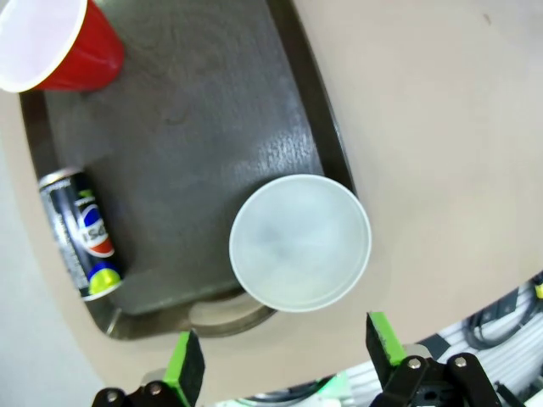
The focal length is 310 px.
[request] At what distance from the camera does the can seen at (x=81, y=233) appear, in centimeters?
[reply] Roughly 24.5cm.
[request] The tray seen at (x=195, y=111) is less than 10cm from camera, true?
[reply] No.
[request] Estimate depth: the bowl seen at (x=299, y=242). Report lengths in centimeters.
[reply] Roughly 28.8cm.
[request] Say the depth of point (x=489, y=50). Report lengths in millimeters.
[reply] Roughly 304mm.
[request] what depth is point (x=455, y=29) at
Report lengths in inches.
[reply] Roughly 11.5in.
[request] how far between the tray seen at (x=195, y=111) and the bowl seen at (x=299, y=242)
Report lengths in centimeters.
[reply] Roughly 15.6cm.
